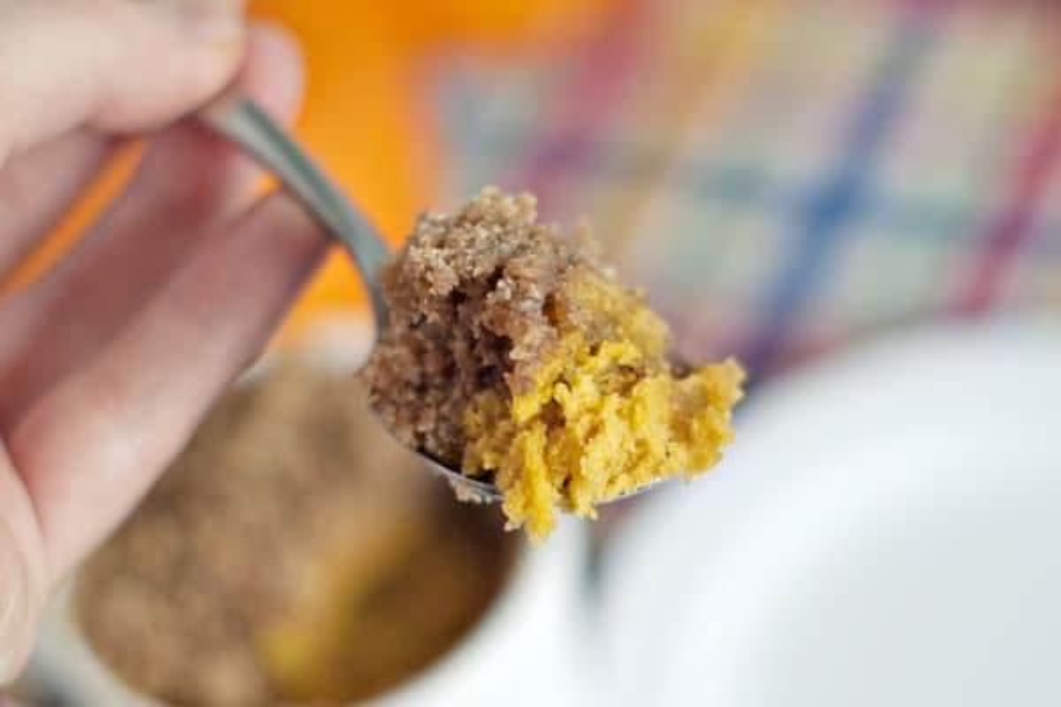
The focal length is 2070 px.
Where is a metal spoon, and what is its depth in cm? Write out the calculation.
Position in the image: (333, 220)
Edge pixels: (237, 92), (499, 499)
Apparent span = √((499 - 237)² + (499 - 92)²) = 484 px
Actual span ≈ 7.2 cm
Distance from the camera = focal length · actual span / apparent span = 2070 · 7.2 / 484 = 30.8 cm
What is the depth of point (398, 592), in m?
0.332
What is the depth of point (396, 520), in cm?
33.9
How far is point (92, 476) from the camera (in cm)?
28.4
